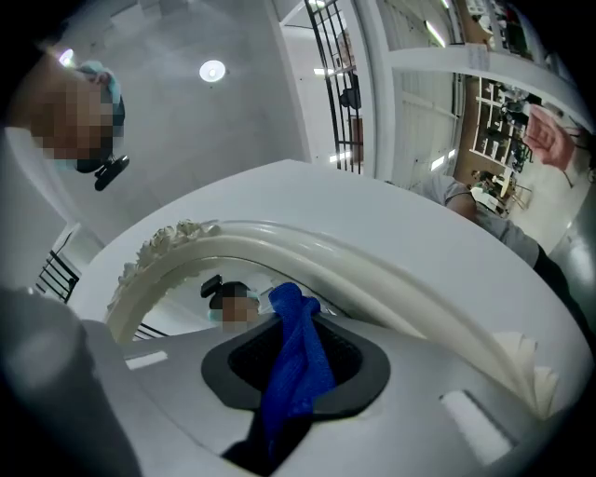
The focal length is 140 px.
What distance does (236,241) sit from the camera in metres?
0.174

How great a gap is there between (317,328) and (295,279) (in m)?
0.063

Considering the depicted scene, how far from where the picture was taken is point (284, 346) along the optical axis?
3.33 inches

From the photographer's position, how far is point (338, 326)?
0.259 ft

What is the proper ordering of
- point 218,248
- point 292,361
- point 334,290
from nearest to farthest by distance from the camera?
point 292,361
point 334,290
point 218,248

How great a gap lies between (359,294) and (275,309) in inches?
2.57

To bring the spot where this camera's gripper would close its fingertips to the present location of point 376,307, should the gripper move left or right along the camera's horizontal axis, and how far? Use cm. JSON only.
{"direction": "right", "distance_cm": 6.4}

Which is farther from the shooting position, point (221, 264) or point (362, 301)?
point (221, 264)

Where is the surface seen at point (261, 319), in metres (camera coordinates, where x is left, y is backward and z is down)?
(0.026, -0.090, 0.055)

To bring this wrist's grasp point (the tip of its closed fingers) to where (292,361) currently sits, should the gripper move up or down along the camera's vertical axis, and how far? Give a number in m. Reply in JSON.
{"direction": "down", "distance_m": 0.027}

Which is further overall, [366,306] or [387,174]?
[387,174]

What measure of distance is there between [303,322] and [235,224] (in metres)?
0.155

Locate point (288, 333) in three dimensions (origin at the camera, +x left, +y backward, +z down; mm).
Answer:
(7, -91, 66)

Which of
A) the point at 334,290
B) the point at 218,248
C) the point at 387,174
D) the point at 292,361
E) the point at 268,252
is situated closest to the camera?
the point at 292,361

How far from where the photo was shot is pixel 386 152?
1.714 m

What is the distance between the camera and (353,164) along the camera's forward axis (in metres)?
2.563

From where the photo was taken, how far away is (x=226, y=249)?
0.617 feet

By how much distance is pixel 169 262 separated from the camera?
202 millimetres

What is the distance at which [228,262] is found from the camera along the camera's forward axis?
20.1cm

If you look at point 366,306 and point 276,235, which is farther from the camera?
point 276,235

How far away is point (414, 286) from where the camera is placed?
0.083m

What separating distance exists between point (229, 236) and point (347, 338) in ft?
0.577

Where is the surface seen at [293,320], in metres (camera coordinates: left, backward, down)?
(0.003, -0.095, 0.059)

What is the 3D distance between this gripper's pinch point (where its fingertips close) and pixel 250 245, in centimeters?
9.1

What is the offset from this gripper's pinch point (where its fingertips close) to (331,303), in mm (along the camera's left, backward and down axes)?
(-38, -16, 5)

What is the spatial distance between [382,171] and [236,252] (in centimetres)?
257.5
